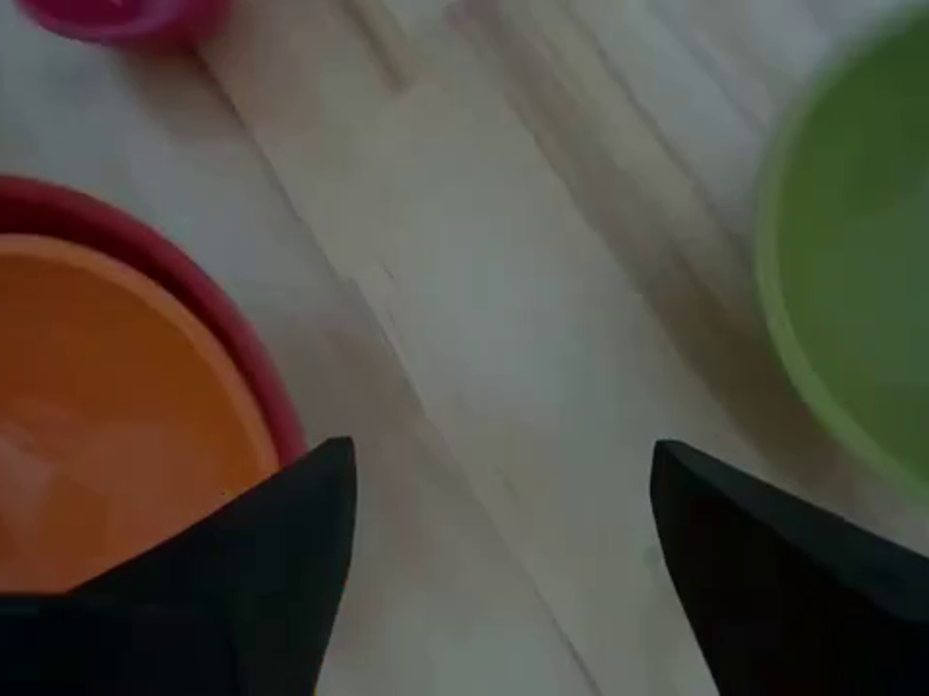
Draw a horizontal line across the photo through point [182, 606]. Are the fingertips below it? Nope.
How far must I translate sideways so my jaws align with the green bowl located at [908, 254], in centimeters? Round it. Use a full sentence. The left/right gap between the gripper fingers and the green bowl located at [908, 254] measures 19 cm to the right.
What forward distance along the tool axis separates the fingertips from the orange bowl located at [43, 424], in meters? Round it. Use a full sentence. For the fingertips to be even with the orange bowl located at [43, 424], the arm must advance 0.13 m.
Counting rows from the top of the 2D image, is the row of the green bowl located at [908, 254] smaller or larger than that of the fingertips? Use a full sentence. The row number is smaller for the green bowl located at [908, 254].
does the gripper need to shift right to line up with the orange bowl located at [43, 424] Nope.
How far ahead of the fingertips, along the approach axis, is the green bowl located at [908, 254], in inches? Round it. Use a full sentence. The along-axis distance from the fingertips to the green bowl located at [908, 254] works out to 7 in.
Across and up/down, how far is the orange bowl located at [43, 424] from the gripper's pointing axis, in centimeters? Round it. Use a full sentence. The in-plane displacement from the gripper axis to the orange bowl located at [43, 424] amounts to 18 cm to the left and 6 cm down.
